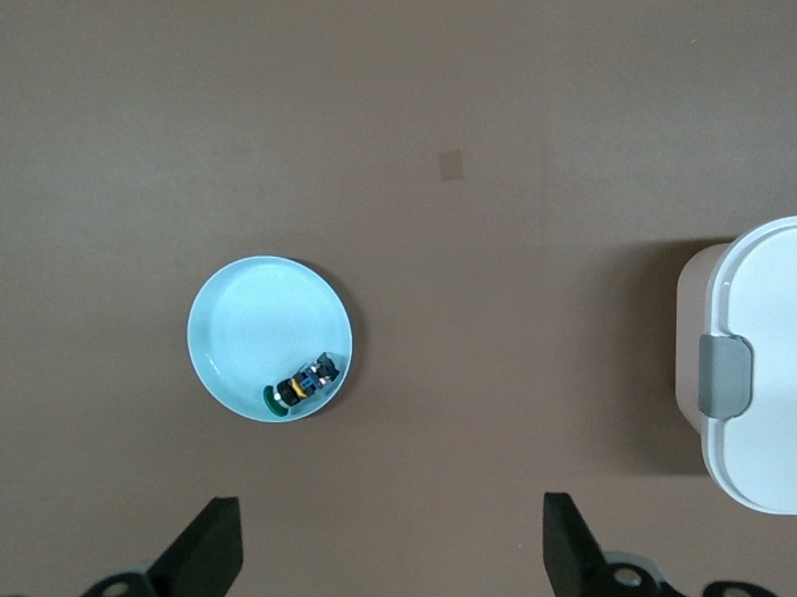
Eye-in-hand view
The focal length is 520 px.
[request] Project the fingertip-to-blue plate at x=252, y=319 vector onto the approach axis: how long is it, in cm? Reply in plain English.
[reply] That'd be 40.9 centimeters.
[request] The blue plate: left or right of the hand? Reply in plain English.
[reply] My answer: left.
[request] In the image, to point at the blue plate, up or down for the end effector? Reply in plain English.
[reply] In the picture, up.
